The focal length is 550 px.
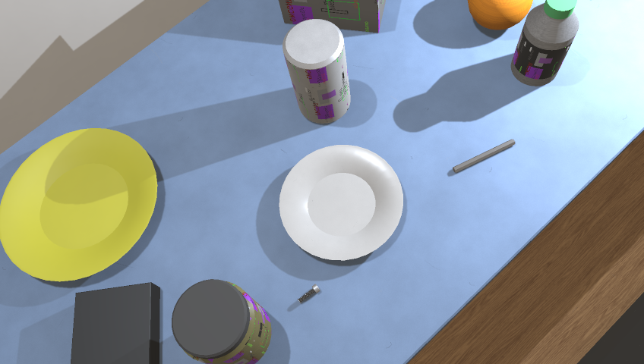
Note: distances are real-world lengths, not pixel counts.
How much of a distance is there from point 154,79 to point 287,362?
16.24 inches

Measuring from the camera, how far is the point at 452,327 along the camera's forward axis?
1.461m

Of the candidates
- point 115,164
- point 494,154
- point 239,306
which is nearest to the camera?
point 239,306

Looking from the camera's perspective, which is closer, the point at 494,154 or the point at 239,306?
the point at 239,306

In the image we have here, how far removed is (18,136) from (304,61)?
27.79 inches

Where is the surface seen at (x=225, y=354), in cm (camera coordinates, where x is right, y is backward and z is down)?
(-8.6, -48.6, 15.3)

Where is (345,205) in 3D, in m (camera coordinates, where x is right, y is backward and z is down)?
(0.027, -0.627, 0.027)

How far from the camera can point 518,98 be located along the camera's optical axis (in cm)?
66.2

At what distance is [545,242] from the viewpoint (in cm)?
152.5

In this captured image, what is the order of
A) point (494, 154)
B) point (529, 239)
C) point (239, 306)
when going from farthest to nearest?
point (494, 154) → point (529, 239) → point (239, 306)

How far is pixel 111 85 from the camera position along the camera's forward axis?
74.0 cm

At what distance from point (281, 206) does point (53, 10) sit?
0.568m

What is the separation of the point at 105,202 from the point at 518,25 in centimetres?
56.6

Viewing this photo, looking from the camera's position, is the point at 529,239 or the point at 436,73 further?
the point at 436,73

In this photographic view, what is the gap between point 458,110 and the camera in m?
0.665

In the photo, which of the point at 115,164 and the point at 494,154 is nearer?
the point at 494,154

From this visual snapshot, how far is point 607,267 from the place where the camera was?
147.9 centimetres

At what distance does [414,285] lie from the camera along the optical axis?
0.586 m

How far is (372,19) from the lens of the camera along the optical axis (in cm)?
70.2

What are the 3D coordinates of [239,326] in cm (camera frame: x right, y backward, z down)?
(-7.3, -48.4, 12.8)

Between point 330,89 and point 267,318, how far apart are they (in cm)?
25.8

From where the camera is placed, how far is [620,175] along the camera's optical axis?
1.578 meters

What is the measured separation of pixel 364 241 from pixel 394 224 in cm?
3.8
